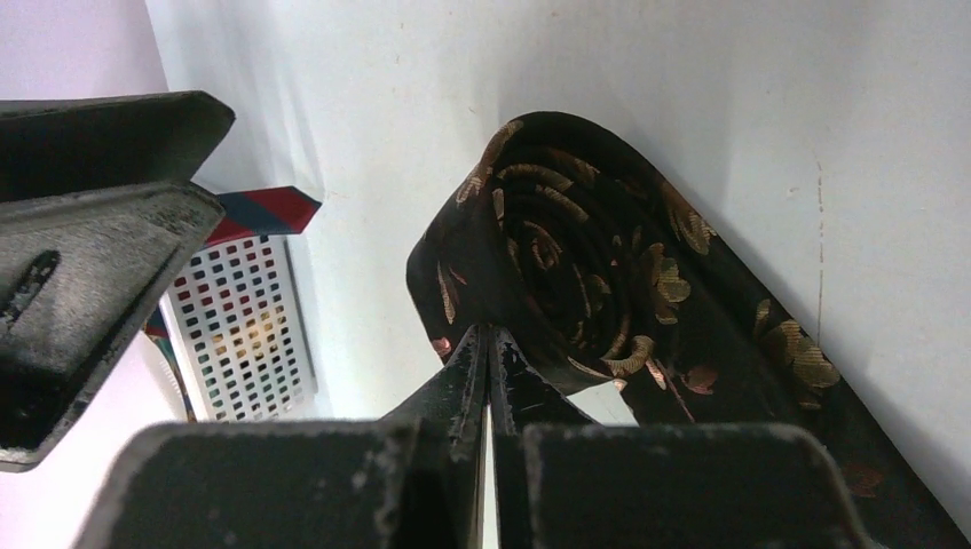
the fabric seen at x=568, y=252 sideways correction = 2.7 cm right
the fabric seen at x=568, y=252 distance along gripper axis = 3.1 cm
